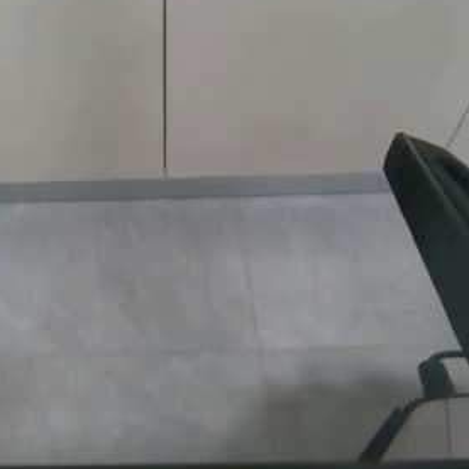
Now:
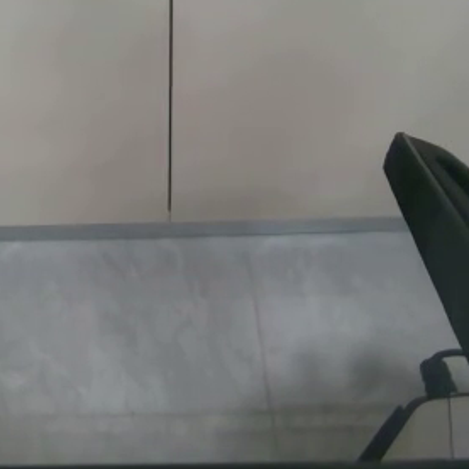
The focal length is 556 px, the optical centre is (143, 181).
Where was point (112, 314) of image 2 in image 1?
[112, 266]
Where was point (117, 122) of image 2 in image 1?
[116, 78]
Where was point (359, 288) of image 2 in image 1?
[342, 243]
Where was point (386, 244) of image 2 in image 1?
[369, 205]
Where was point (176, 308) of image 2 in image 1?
[172, 261]
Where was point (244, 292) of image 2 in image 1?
[235, 246]
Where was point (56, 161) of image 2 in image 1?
[61, 117]
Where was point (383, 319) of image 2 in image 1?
[364, 269]
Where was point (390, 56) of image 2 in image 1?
[361, 14]
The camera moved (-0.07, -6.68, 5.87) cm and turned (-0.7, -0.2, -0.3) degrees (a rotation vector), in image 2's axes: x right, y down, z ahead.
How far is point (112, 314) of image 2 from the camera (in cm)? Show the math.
In image 1: (112, 266)
Lens distortion: small
Corrected for the turn = (112, 266) rotated by (0.7, 0.2, 0.3) degrees = (114, 259)
Disparity in y = 259 − 314 = -55 px
Pixels from centre = 259 − 181 = 78 px
Depth = (focal length × move down − pixels from centre × move ahead) ÷ disparity = (556 × (-6.68) − 78 × 5.87) ÷ (-55) = (-3714.08 − 457.86) ÷ (-55) = -4171.94 ÷ (-55) = 75.9 cm
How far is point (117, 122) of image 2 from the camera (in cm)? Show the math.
In image 1: (116, 78)
Lens distortion: small
Corrected for the turn = (116, 78) rotated by (0.7, 0.2, 0.3) degrees = (118, 71)
Disparity in y = 71 − 122 = -51 px
Pixels from centre = 71 − 181 = -110 px
Depth = (focal length × move down − pixels from centre × move ahead) ÷ disparity = (556 × (-6.68) − (-110) × 5.87) ÷ (-51) = (-3714.08 − (-645.7)) ÷ (-51) = -3068.38 ÷ (-51) = 60.2 cm
